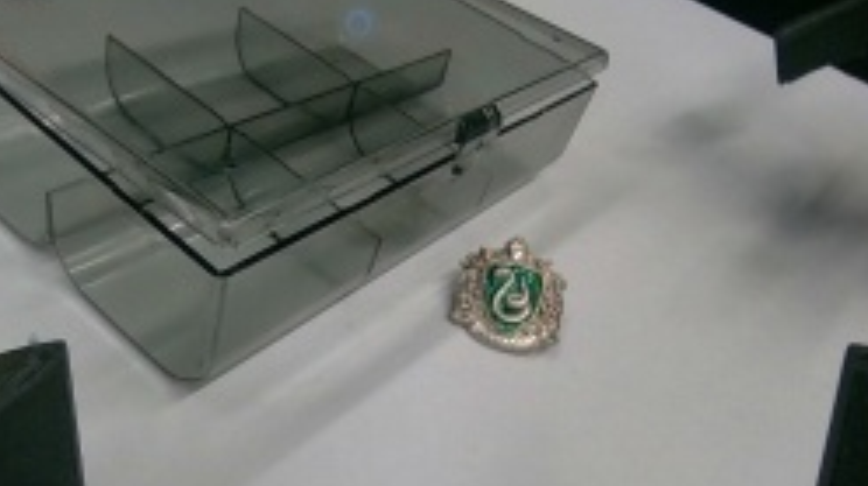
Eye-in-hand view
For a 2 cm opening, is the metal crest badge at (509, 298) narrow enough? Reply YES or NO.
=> NO
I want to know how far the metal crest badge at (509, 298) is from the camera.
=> 23.3 cm
